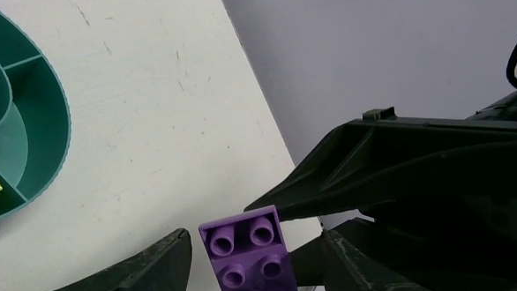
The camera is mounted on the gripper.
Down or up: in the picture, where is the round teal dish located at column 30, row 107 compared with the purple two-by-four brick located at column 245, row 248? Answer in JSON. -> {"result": "up"}
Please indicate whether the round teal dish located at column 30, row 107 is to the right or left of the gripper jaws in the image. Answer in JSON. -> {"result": "left"}
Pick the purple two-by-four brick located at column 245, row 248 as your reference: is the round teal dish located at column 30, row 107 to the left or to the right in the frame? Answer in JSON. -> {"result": "left"}
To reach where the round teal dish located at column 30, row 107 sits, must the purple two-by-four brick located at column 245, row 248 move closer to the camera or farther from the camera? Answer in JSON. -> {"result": "farther"}
